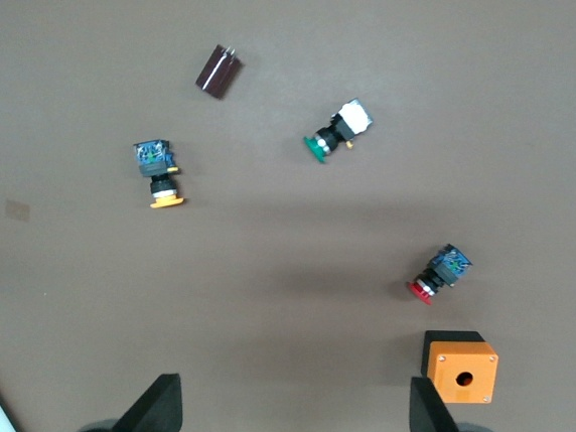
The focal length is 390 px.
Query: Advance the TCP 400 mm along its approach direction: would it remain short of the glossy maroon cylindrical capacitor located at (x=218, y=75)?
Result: no
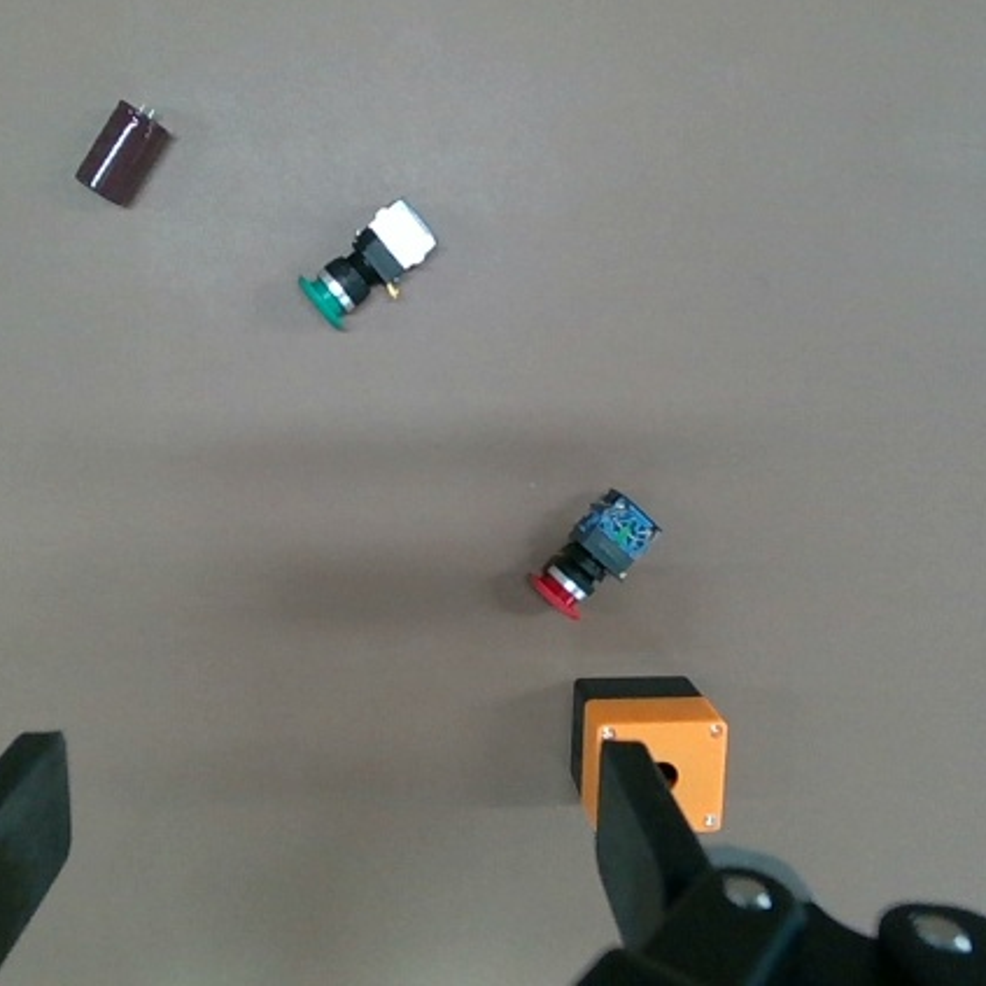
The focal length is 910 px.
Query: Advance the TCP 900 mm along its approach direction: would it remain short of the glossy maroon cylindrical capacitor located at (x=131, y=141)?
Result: no
